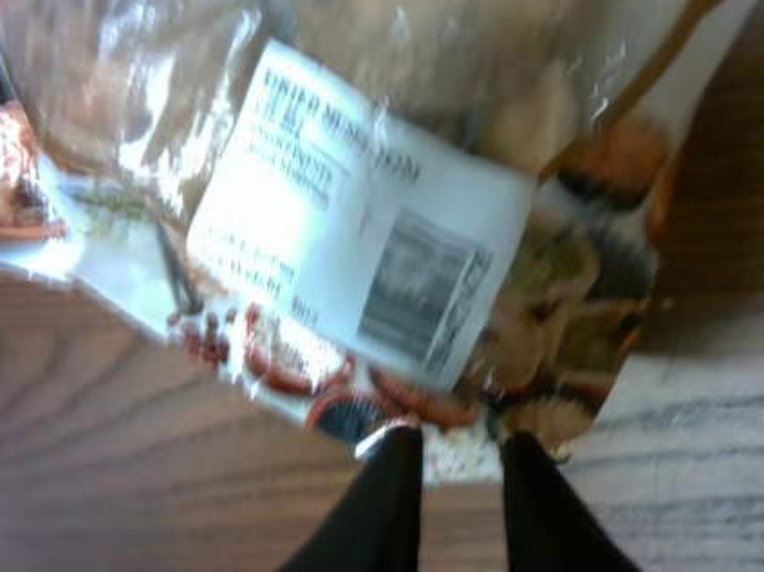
so is the white printed label left of the tool tip or what

yes

in my own camera frame should I move up or down so I'm pointing straight at the white printed label
Reply in plain English.

Nudge it up.

How far are you from the barcode @ 434,264? Measure from the fingertips. Reply in plain English.

Something like 1.4 in.

